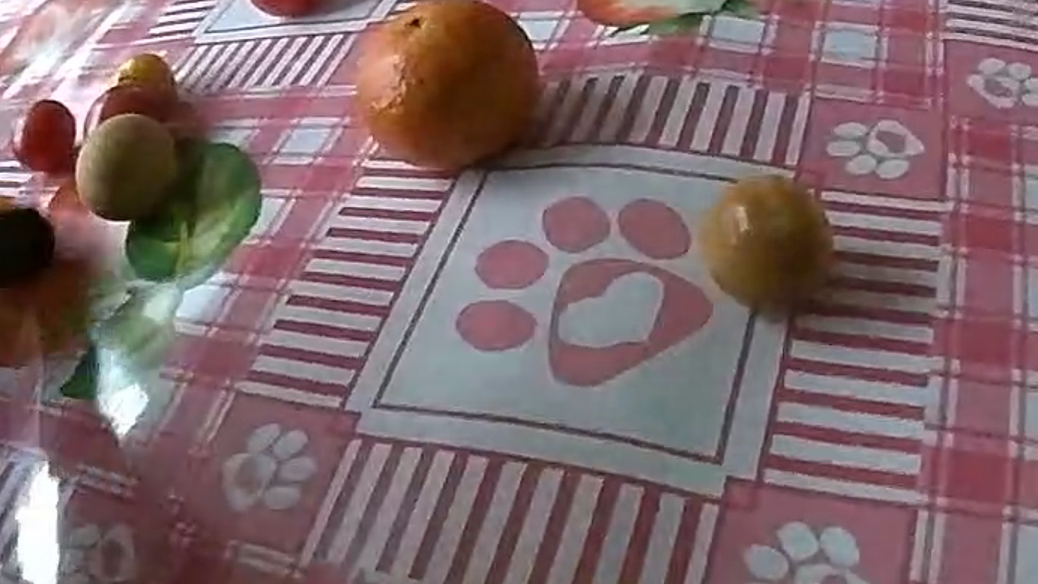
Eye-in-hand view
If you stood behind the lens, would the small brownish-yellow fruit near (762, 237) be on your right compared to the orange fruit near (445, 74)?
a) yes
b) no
a
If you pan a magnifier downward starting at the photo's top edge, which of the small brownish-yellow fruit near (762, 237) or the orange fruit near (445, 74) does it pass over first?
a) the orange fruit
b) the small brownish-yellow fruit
a
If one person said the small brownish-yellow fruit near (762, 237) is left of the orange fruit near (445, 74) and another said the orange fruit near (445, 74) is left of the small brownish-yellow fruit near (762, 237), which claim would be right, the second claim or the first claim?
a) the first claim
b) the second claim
b
